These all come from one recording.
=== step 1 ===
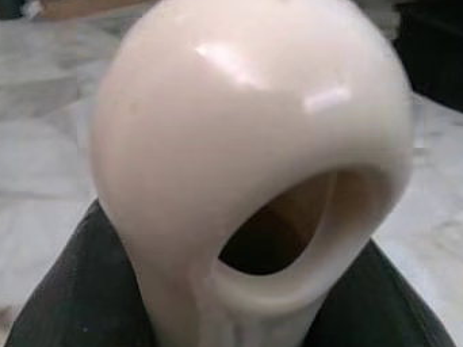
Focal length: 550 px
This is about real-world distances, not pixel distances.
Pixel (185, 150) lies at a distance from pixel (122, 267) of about 0.7 inches.
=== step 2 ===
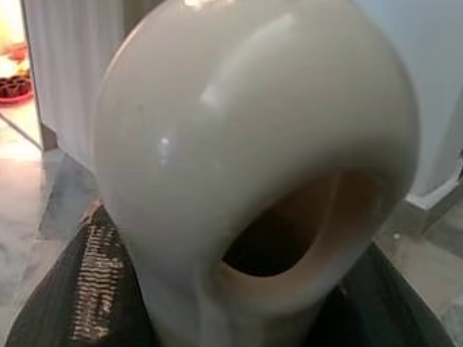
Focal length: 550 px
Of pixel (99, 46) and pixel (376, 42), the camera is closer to pixel (376, 42).
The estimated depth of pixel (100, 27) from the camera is 41.6 inches.
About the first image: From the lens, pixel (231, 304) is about 2.3 inches away.
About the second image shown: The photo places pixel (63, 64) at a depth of 48.0 inches.
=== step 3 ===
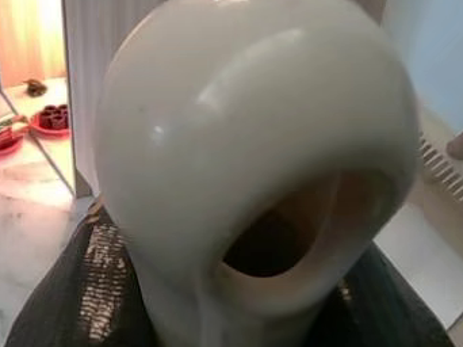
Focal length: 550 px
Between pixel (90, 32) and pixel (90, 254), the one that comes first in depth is pixel (90, 254).
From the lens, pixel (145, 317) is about 2.5 inches away.
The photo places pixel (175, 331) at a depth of 2.5 inches.
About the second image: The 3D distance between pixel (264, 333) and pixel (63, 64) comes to 49.2 inches.
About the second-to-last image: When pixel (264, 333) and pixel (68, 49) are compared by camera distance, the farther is pixel (68, 49).
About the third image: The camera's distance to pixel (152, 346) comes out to 2.5 inches.
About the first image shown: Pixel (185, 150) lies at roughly 2.3 inches from the camera.
